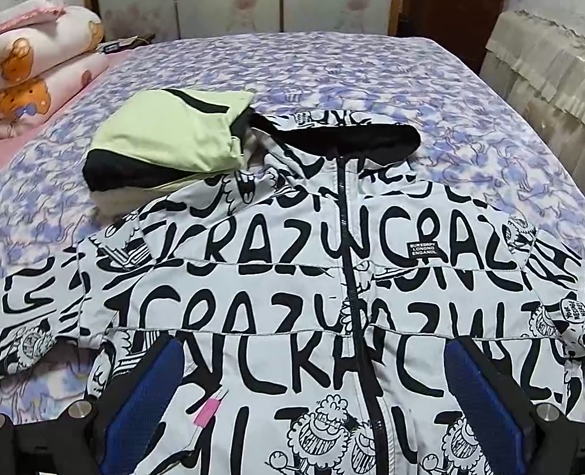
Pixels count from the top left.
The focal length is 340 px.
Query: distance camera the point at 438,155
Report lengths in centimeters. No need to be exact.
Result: 64 centimeters
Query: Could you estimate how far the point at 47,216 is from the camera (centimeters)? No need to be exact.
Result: 55 centimeters
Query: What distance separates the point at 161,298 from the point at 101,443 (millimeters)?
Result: 377 millimeters
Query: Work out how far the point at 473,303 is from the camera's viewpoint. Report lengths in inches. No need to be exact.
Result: 16 inches
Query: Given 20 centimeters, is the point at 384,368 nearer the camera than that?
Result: No
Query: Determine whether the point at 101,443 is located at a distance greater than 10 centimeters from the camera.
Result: No
